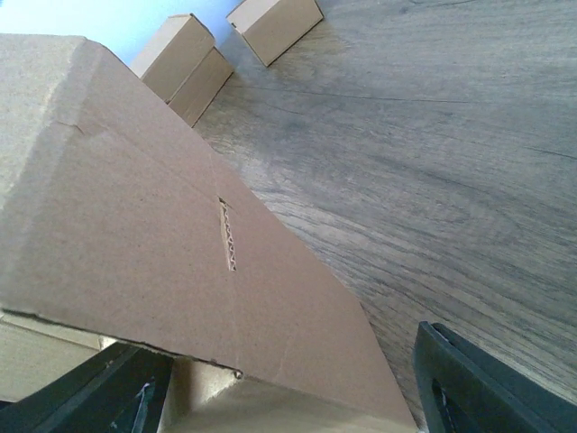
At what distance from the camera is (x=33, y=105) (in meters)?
0.071

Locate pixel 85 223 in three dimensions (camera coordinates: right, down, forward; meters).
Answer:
(-0.037, 0.001, 0.064)

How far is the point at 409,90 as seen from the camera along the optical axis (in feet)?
1.151

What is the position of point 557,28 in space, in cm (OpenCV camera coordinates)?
(22.8, -15.9, 29.5)

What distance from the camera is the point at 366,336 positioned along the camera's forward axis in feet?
0.733

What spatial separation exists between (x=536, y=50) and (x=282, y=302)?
0.322 meters

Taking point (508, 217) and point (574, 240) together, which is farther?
point (508, 217)

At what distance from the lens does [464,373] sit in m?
0.073

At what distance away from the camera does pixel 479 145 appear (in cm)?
28.1

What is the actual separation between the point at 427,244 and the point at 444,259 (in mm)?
17

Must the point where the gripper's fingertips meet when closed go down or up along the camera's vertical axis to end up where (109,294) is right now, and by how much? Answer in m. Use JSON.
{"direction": "up", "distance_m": 0.021}

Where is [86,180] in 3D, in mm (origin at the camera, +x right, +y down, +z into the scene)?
(-39, -7, 68)

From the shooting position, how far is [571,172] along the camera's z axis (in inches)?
9.23

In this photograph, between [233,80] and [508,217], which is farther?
[233,80]

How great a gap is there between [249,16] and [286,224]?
1.109ft

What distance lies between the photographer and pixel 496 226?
243 mm

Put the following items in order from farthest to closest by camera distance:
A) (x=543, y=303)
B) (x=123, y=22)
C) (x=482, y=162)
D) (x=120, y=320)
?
(x=123, y=22) → (x=482, y=162) → (x=543, y=303) → (x=120, y=320)

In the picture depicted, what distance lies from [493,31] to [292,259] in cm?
32.2

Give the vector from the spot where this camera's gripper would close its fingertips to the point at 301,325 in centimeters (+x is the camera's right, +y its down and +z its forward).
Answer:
(0.4, 0.6, 3.5)

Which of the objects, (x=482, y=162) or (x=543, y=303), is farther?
(x=482, y=162)

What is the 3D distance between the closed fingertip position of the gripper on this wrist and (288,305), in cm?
3.4

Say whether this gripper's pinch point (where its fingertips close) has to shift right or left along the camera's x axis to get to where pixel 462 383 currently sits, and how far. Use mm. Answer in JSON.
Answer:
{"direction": "right", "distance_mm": 36}

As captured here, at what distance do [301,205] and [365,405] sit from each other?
0.750 ft

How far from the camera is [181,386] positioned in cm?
9.3

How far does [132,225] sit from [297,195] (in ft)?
0.969

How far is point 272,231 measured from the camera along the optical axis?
0.157 m

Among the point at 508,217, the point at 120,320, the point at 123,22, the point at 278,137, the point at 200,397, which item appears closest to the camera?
the point at 120,320
